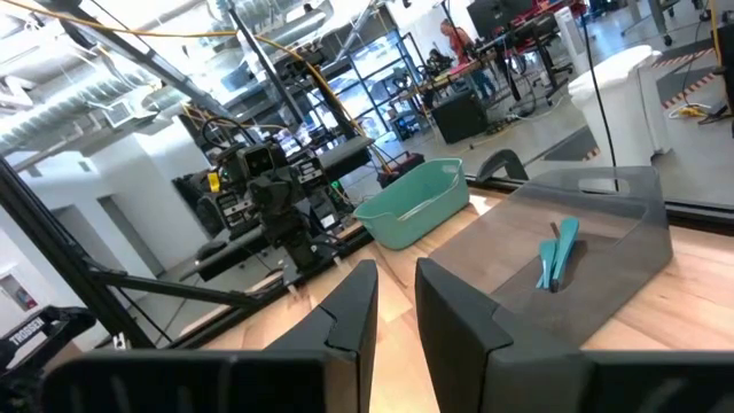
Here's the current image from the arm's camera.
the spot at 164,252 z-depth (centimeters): 498
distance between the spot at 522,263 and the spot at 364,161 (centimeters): 84
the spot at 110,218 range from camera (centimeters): 472
